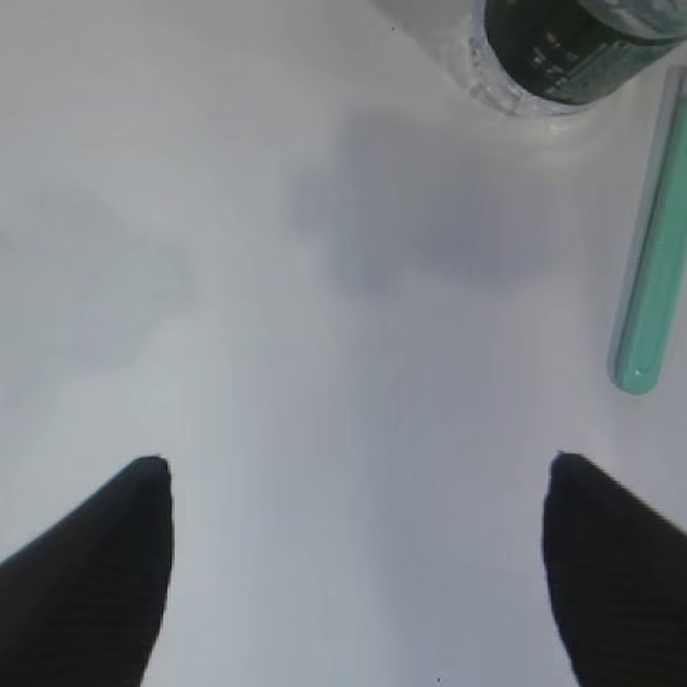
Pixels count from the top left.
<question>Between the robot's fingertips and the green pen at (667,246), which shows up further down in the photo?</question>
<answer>the robot's fingertips</answer>
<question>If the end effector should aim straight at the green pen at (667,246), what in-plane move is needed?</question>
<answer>right: 11.8 centimetres and up: 0.5 centimetres</answer>
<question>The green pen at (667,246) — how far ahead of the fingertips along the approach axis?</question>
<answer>16.3 centimetres</answer>
